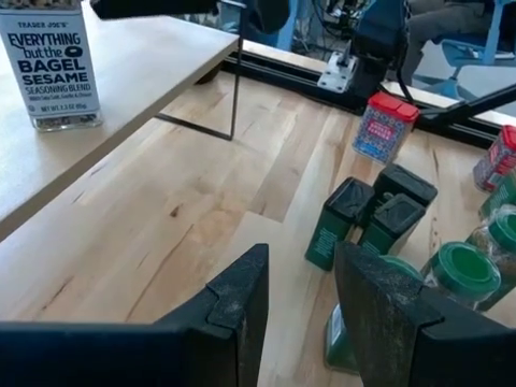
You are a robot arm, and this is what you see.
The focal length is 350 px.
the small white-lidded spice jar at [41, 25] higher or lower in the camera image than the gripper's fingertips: higher
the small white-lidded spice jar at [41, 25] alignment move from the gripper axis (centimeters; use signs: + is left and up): [+13, +8]
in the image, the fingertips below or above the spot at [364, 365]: above
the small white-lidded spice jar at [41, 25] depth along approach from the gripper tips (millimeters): 107
